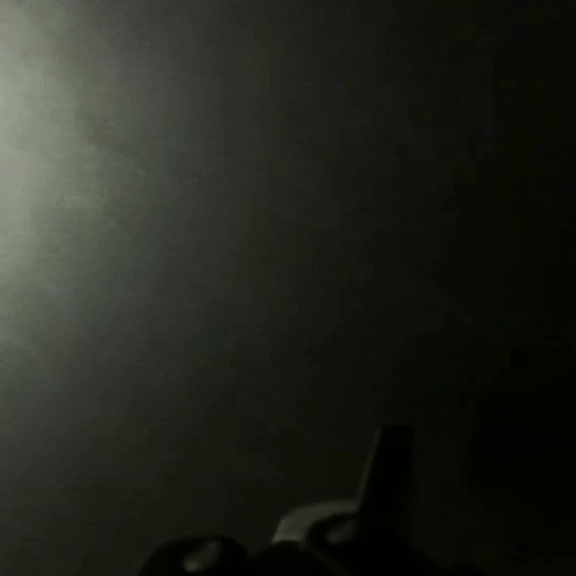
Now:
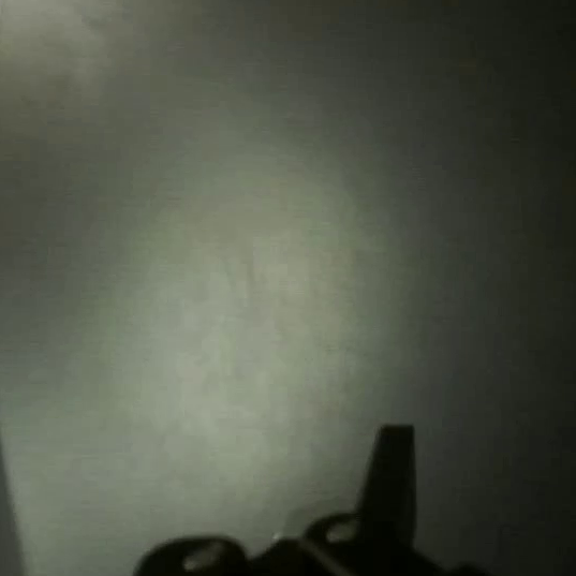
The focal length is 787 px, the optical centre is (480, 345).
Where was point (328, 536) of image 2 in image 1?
on the gripper
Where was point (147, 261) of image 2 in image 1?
out of view
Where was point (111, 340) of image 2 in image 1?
out of view
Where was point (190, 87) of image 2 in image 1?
out of view
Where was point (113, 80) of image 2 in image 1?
out of view
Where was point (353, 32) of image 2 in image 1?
out of view
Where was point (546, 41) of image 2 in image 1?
out of view
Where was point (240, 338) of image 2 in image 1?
out of view
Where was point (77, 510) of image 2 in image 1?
out of view
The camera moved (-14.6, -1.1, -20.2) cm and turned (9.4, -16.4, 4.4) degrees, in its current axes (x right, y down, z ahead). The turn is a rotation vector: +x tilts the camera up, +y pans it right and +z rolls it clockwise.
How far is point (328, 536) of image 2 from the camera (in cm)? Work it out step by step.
Same point in image 1: it moves with the camera, so can't triangulate
Depth ≈ 11.3 cm
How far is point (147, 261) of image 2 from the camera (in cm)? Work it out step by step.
Same point in image 1: out of view, so can't triangulate
Depth ≈ 49.4 cm
